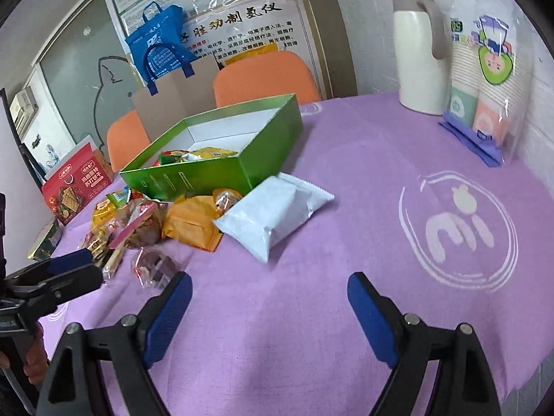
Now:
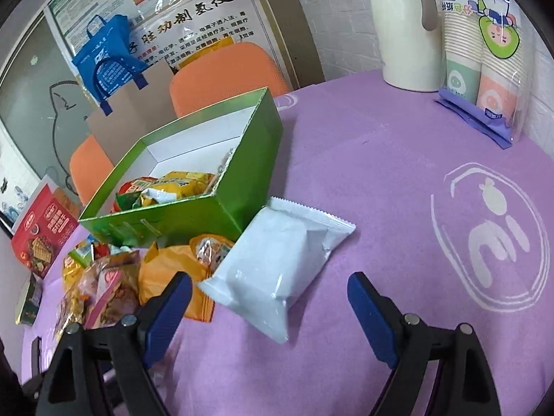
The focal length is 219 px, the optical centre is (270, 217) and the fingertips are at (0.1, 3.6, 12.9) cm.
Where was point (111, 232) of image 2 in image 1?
[148, 184]
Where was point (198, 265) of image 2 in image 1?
[215, 210]
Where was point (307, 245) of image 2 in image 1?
[294, 199]
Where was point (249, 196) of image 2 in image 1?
[263, 169]
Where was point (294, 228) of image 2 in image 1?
[288, 188]
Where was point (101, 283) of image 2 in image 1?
[134, 214]
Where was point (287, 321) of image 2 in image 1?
[269, 247]
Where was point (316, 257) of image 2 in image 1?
[300, 211]
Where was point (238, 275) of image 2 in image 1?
[241, 214]
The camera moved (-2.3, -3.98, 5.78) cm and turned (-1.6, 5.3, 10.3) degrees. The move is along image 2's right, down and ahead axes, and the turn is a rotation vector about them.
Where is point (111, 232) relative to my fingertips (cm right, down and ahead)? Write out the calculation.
Match in image 1: (148, 184)
Lens distortion: too large to triangulate
Depth by eye ~ 22.1 cm
Right of the camera ~ -19.8 cm
Down from the camera ~ 1.8 cm
Offset = (right, down, depth) - fingertips = (-19.8, 1.8, 22.1) - (0.1, 3.6, 12.9) = (-19.9, -1.8, 9.2) cm
Is that point where the fingertips would close? no
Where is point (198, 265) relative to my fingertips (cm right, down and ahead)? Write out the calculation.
Match in image 1: (215, 210)
Lens distortion: too large to triangulate
Depth by eye ~ 16.8 cm
Right of the camera ~ -5.8 cm
Down from the camera ~ 3.9 cm
Offset = (right, down, depth) - fingertips = (-5.8, 3.9, 16.8) - (0.1, 3.6, 12.9) = (-5.9, 0.3, 3.9) cm
Is that point where the fingertips would close? no
